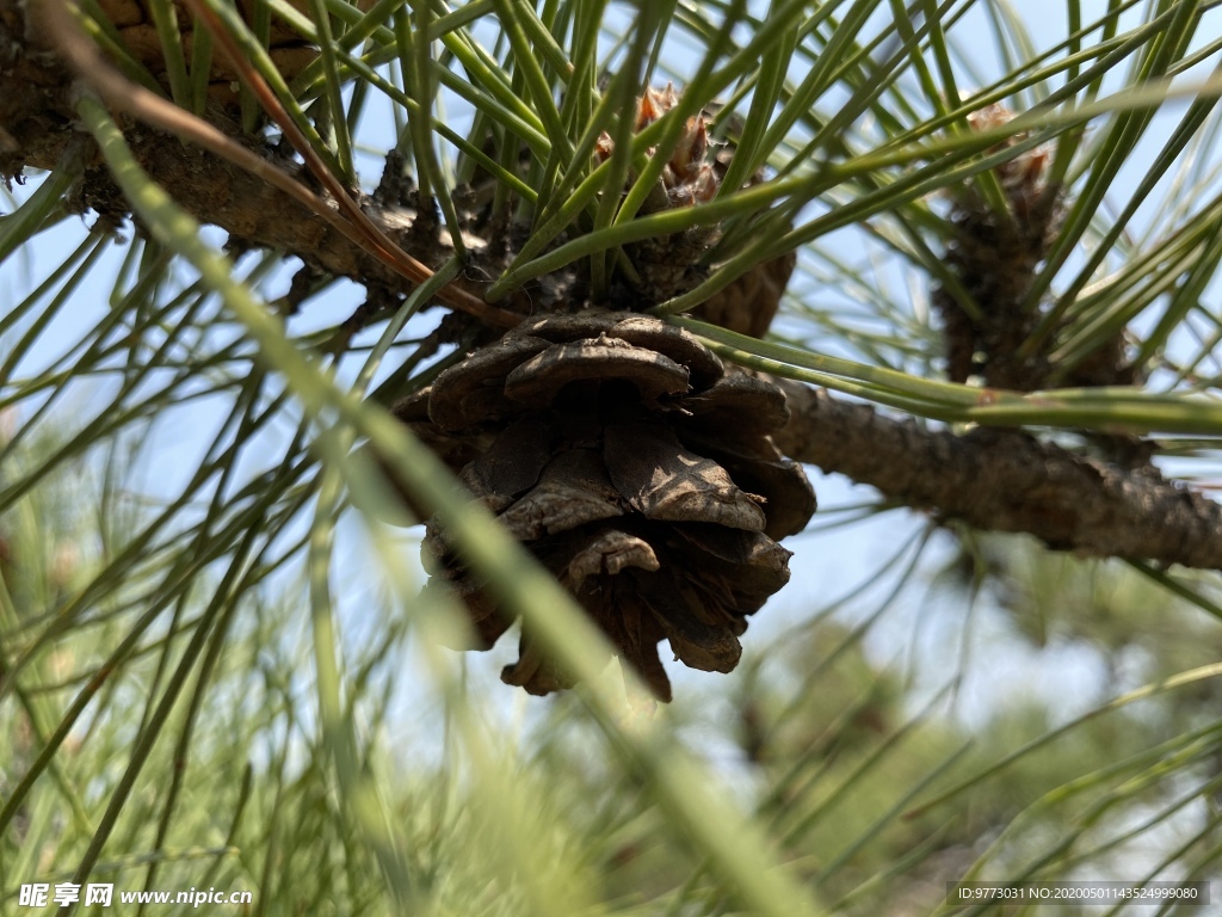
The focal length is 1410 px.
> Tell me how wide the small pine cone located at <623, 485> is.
Somewhere near 4 cm.
